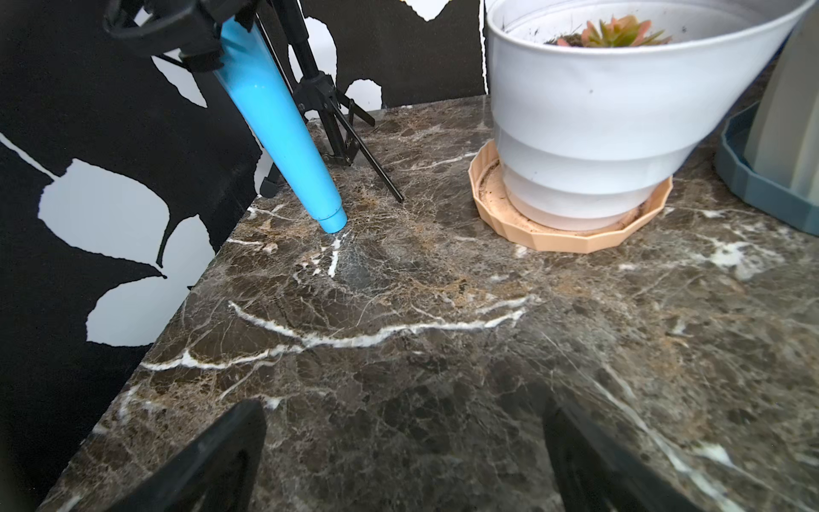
For alignment with the wide white pot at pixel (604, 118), the direction of travel is right.
Looking down the gripper's axis, the fingertips are behind the wide white pot by 3.1 inches.
